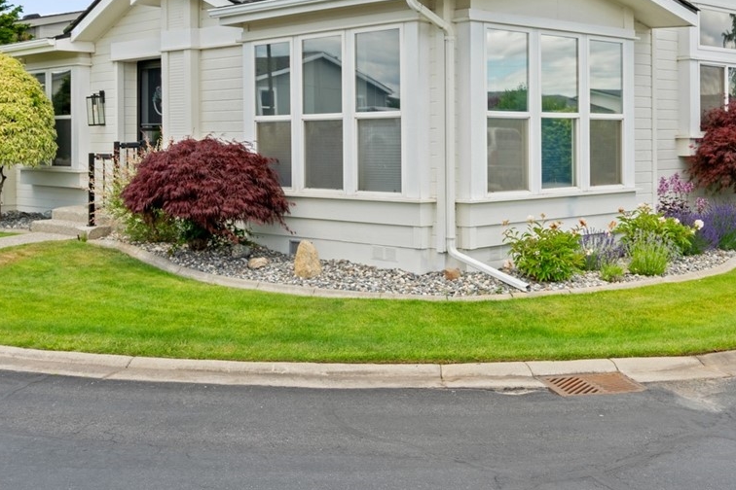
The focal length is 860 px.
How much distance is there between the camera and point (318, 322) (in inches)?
358

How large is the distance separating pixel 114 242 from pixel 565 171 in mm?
7193

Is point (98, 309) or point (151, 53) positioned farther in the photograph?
point (151, 53)

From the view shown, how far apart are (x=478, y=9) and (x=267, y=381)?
18.6 feet

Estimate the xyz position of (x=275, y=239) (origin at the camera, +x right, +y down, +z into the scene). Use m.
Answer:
(-1.36, -0.11, 12.93)

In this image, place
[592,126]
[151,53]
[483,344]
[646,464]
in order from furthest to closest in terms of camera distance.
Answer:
[151,53] > [592,126] > [483,344] > [646,464]

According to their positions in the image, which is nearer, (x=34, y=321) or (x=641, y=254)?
(x=34, y=321)

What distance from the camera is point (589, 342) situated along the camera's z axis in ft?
27.1

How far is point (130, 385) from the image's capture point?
7443mm

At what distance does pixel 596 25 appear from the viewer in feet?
39.9

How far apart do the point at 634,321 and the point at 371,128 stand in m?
4.34

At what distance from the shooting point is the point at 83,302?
33.5 feet

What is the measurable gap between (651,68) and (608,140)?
174 cm

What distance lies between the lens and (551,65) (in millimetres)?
11746

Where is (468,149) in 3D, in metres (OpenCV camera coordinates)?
(1.29, -1.22, 10.84)

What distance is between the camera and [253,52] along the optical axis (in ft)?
42.3

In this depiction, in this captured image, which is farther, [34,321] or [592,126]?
[592,126]

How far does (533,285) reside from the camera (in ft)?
35.2

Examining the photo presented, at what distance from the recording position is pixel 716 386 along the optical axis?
285 inches

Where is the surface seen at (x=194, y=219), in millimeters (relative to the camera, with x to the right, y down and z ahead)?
(-2353, -377, 11913)

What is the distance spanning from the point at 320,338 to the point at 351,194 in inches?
139

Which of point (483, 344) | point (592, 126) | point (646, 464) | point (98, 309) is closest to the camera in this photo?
point (646, 464)

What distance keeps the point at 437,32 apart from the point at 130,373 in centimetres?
563
